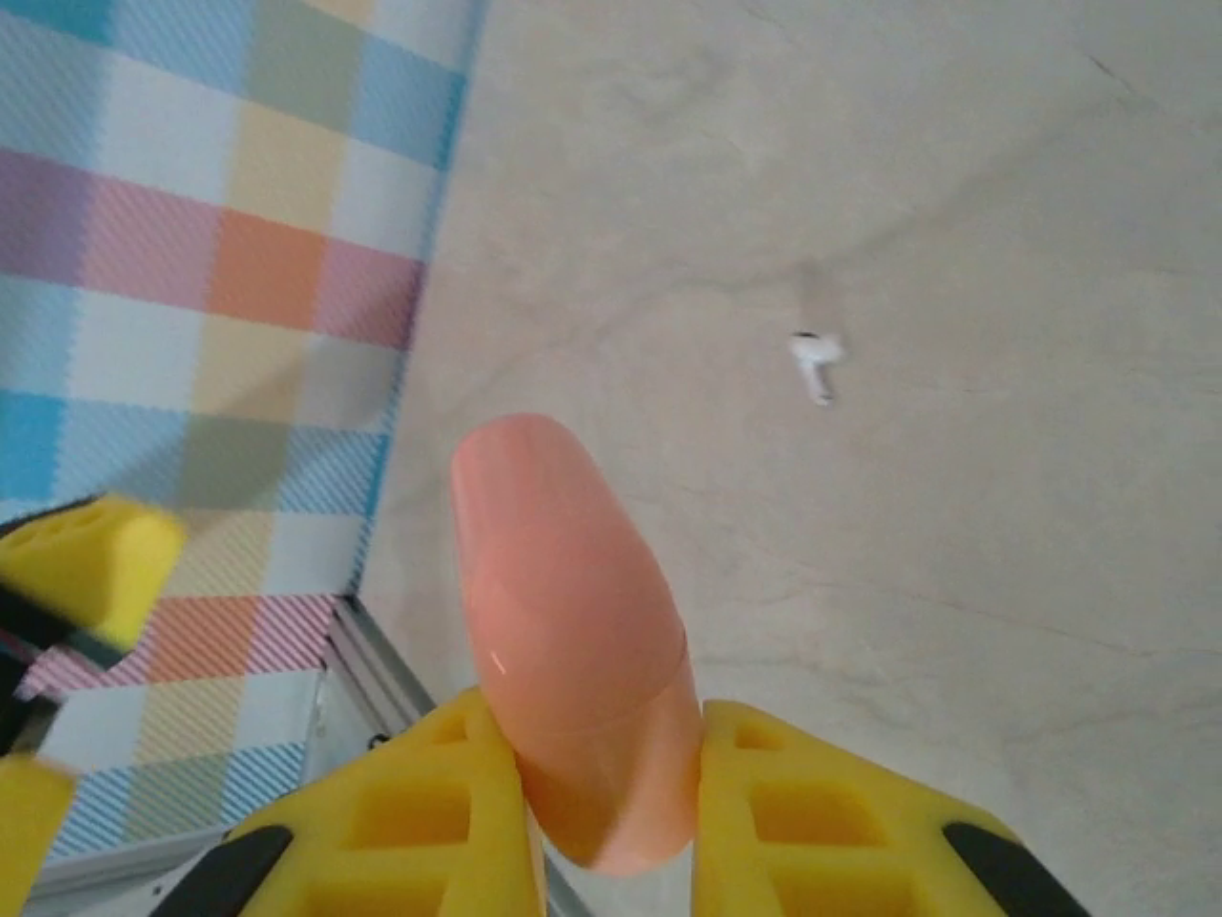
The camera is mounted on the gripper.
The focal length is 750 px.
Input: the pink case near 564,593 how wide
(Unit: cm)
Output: 2.2 centimetres
